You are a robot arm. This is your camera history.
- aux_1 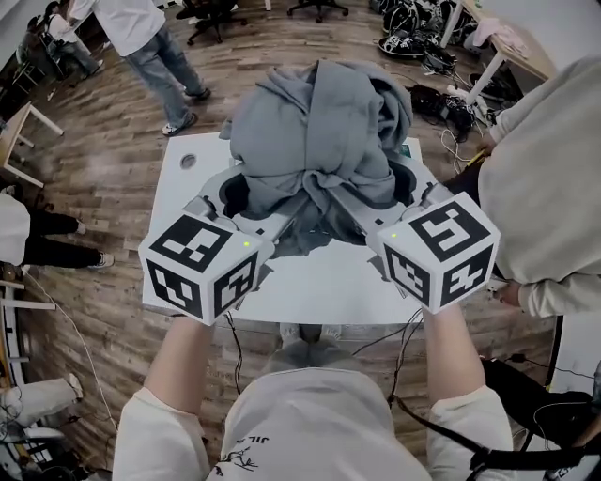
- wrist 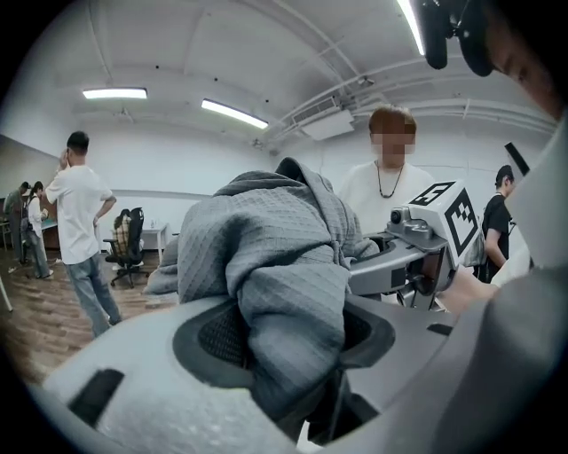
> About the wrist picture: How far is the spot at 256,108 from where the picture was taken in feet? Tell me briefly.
Estimated at 7.1 feet.
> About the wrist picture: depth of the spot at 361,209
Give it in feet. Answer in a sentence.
The spot at 361,209 sits about 2.0 feet away.
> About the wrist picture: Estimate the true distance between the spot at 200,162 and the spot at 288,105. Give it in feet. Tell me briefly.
Around 7.8 feet.
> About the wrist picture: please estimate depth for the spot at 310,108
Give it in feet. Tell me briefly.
5.8 feet.
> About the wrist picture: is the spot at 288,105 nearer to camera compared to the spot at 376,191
no
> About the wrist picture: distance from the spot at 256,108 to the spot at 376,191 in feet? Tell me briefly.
Looks like 9.5 feet.
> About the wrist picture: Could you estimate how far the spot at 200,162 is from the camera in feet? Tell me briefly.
9.0 feet or so.
